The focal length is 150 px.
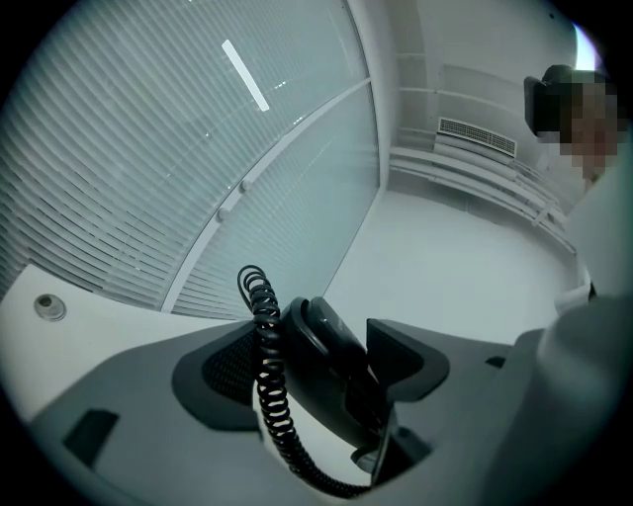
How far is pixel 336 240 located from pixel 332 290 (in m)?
0.469

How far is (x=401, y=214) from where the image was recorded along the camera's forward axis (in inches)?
62.35

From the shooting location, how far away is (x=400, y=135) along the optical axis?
5.143 feet

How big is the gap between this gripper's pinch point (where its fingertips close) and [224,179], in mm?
444

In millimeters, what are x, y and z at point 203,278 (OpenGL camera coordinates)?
(-356, -85, -397)

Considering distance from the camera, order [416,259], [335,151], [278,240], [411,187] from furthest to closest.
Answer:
[411,187], [416,259], [335,151], [278,240]

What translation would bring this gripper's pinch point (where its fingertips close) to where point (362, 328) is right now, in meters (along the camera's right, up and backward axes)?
(0.360, -0.577, -0.996)

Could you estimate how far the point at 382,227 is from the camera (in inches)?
60.86

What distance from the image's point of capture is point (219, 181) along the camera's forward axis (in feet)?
1.133

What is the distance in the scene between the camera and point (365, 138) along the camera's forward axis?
92.2 cm

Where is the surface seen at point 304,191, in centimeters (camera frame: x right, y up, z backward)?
(-5.9, 27.0, -64.0)

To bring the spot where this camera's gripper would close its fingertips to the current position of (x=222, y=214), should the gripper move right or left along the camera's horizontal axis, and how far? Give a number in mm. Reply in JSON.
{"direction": "left", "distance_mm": 268}

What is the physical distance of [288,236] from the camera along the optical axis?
0.666m

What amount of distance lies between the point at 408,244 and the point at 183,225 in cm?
167.2

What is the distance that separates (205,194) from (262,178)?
191 millimetres

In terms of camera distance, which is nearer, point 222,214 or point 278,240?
point 222,214

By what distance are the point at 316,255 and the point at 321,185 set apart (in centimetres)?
42.4

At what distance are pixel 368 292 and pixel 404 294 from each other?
1.040ft

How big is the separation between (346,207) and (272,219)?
659 mm

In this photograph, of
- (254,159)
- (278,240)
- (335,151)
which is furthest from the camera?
(335,151)

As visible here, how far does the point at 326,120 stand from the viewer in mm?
561

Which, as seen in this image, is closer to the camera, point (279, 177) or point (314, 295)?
point (279, 177)

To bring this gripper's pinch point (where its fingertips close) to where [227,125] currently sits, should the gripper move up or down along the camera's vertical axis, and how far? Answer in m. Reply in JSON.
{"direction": "up", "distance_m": 0.391}

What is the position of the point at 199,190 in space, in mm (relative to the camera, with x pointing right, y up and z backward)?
(-305, 159, -311)

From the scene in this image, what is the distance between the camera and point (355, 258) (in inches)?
56.14

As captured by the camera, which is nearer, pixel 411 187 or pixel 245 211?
pixel 245 211

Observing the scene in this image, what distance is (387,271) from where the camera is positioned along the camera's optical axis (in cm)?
130.0
